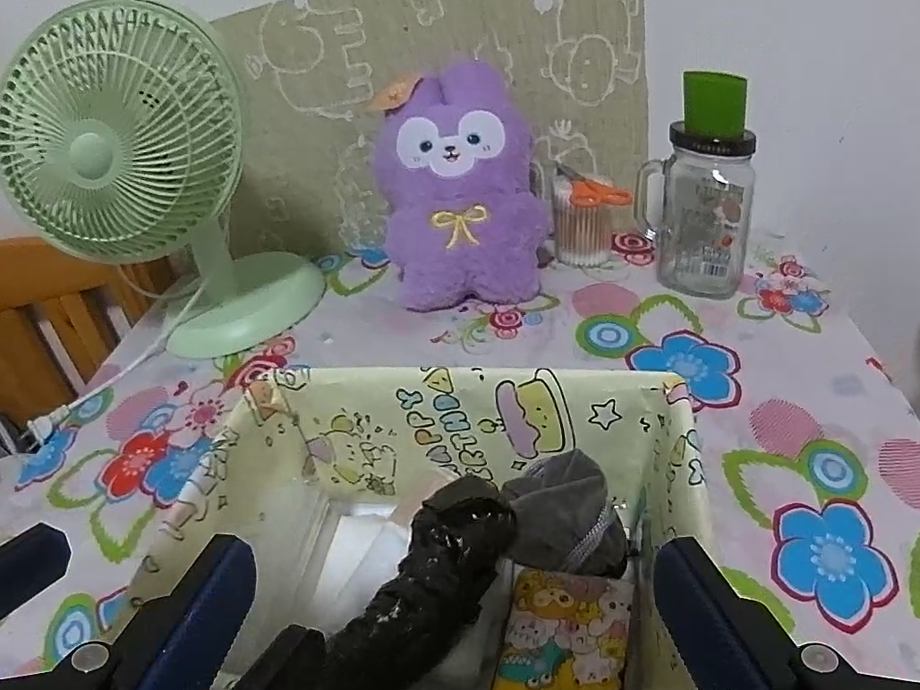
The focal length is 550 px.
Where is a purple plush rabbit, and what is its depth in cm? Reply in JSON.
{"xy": [458, 192], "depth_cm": 42.3}
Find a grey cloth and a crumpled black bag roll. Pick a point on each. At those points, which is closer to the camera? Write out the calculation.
Grey cloth: pixel (561, 506), depth: about 22.1 cm
Crumpled black bag roll: pixel (431, 604), depth: about 18.3 cm
Comparison: 18.3 < 22.1
Closer: crumpled black bag roll
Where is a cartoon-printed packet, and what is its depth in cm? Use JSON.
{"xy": [566, 649], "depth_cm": 19.8}
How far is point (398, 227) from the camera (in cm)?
44.9
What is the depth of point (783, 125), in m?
0.449
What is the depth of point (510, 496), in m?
0.241
